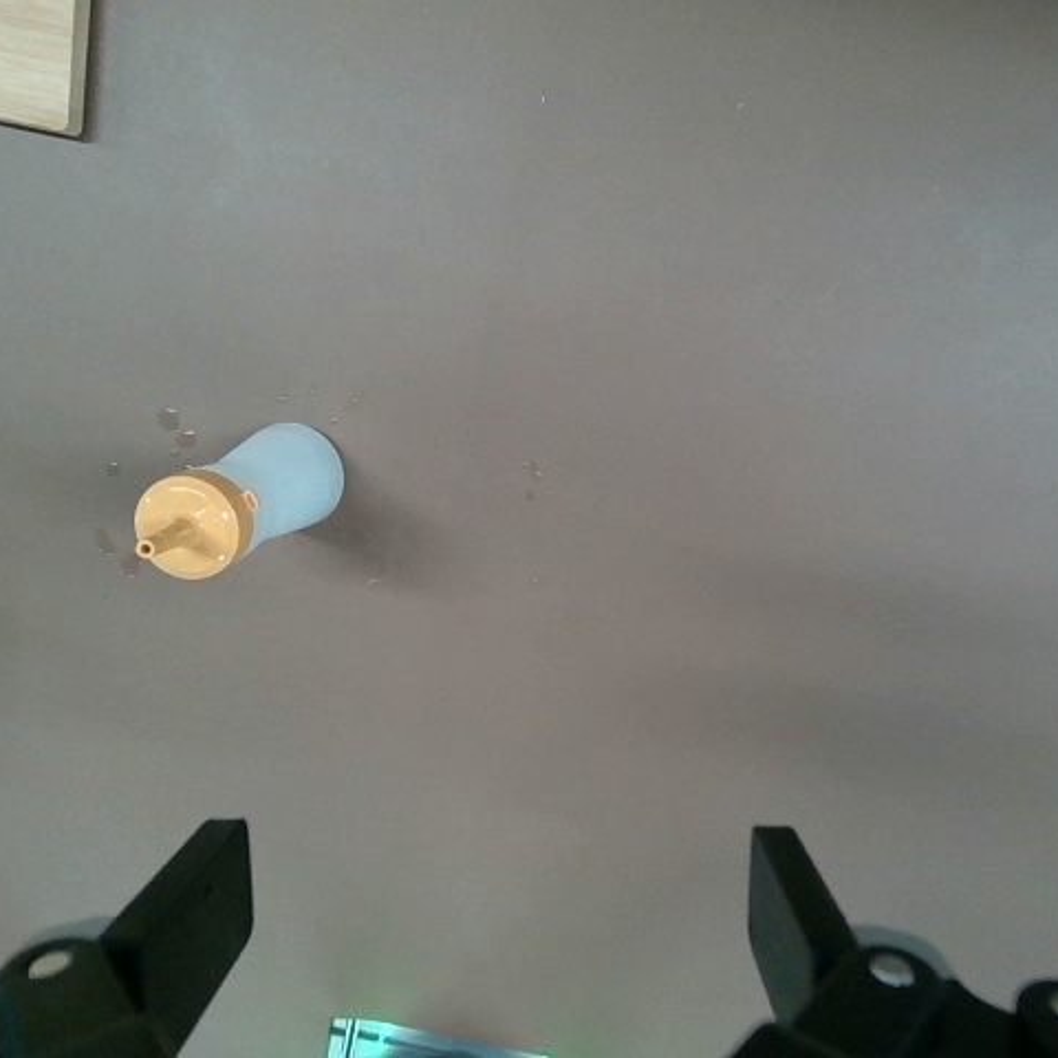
the orange cap @ (192, 516) width, estimated ... 5.7 cm
the orange cap @ (192, 516) distance from viewpoint ... 41.5 cm
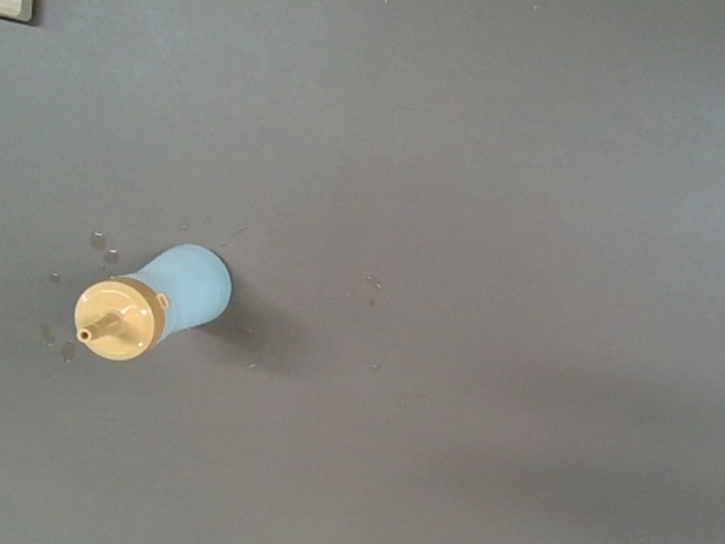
the orange cap @ (119, 311) distance from viewpoint ... 41.4 cm
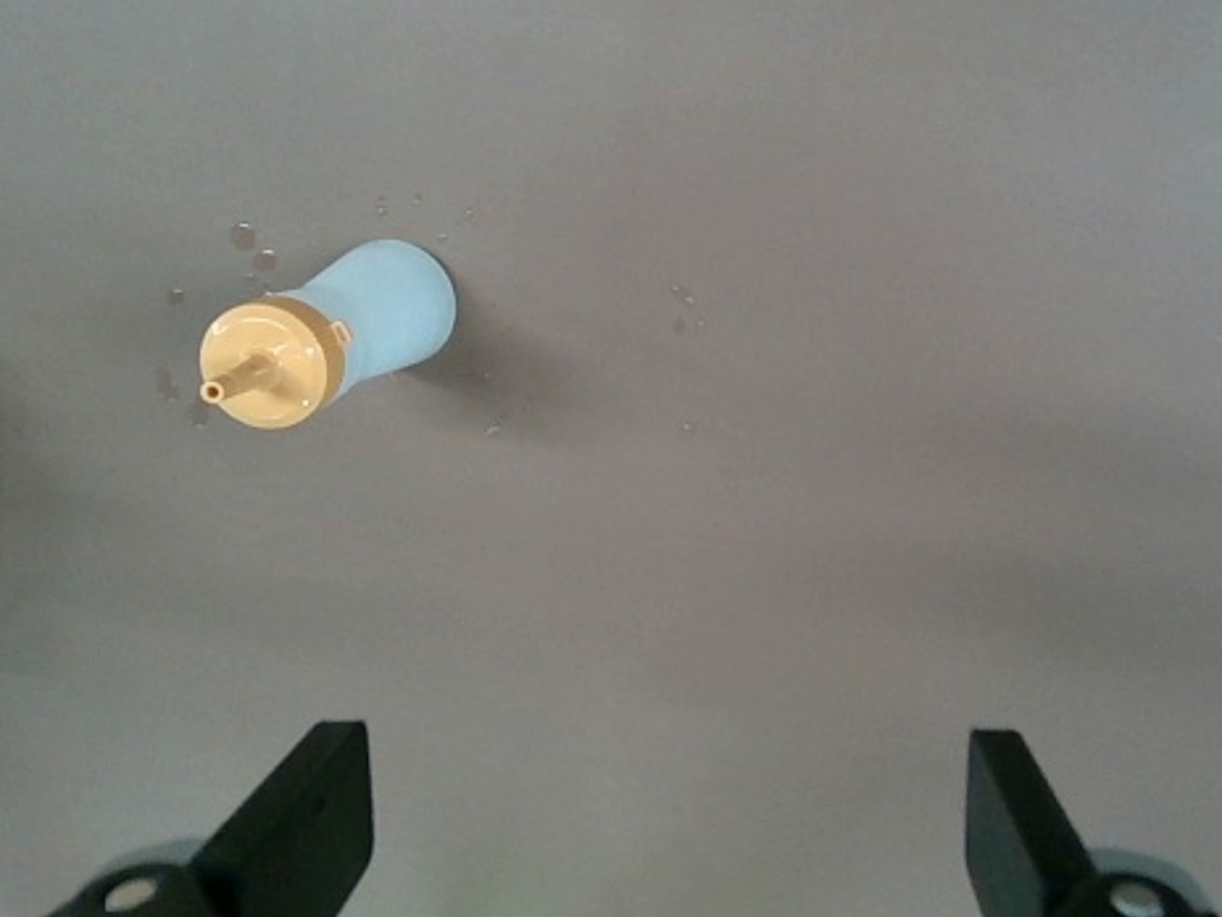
the orange cap @ (272, 359) distance from viewpoint ... 41.2 cm
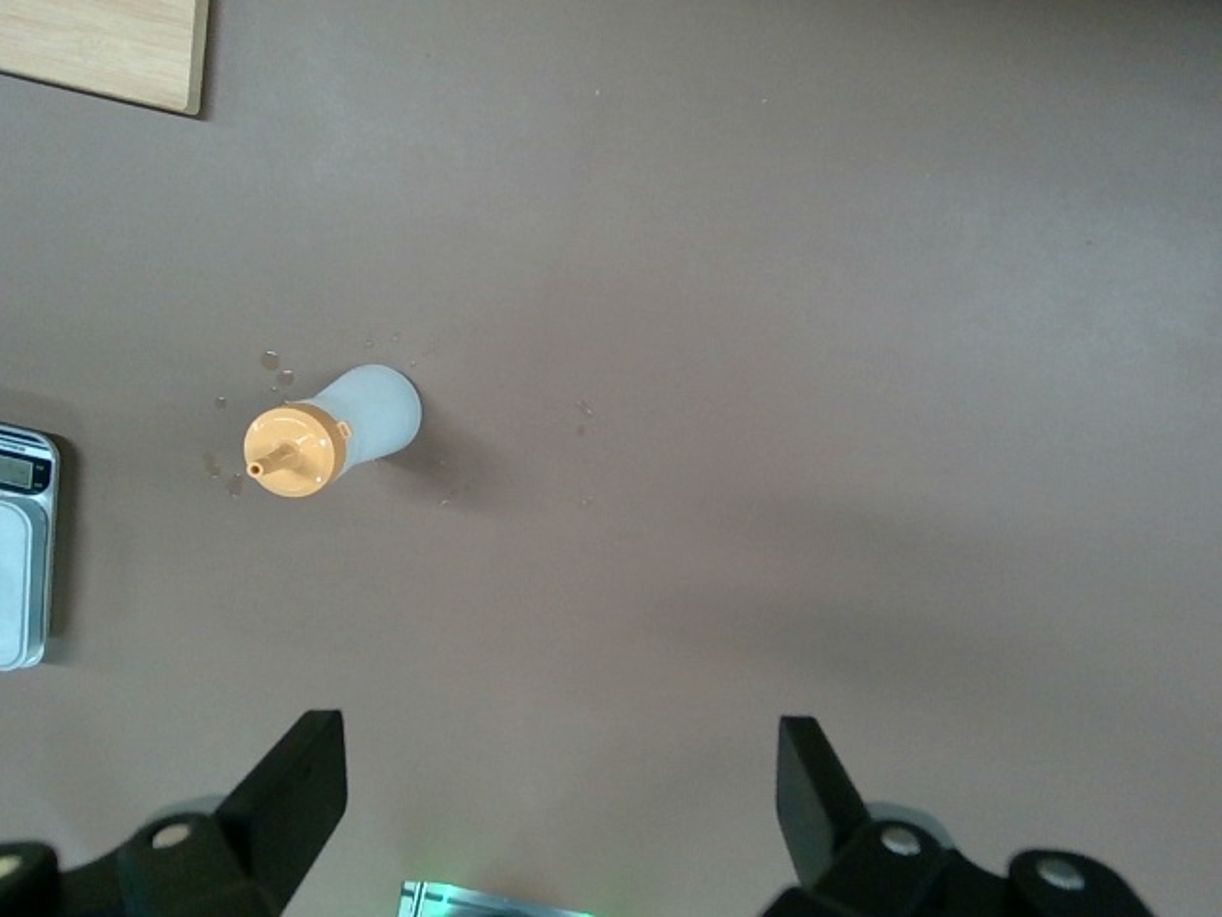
the bottle @ (363, 419) distance from viewpoint ... 47.1 cm
